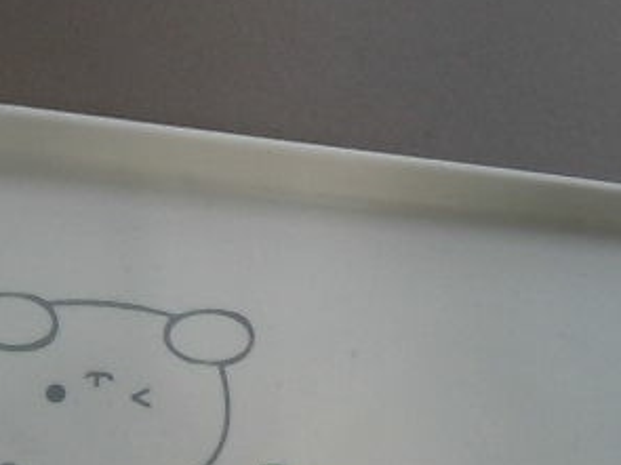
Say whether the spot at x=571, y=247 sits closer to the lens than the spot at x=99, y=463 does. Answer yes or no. No
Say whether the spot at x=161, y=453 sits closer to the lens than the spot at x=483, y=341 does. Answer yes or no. Yes
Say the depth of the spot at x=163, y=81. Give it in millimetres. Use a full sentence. The spot at x=163, y=81 has a depth from the camera of 222 millimeters.
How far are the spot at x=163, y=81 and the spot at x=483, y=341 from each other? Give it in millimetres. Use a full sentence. From the spot at x=163, y=81 to the spot at x=483, y=341 it is 95 millimeters.
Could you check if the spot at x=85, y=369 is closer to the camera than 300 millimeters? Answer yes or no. Yes
